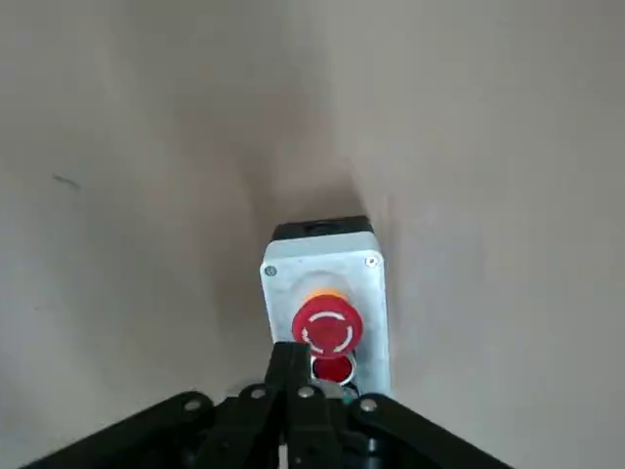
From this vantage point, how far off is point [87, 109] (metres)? 0.250 metres
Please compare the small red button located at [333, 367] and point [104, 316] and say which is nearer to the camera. the small red button located at [333, 367]
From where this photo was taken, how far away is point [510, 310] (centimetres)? 29.8 centimetres
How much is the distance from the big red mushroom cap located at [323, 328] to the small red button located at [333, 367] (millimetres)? 32 millimetres
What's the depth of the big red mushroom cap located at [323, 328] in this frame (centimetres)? 20.9 centimetres
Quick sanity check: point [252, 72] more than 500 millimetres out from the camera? no
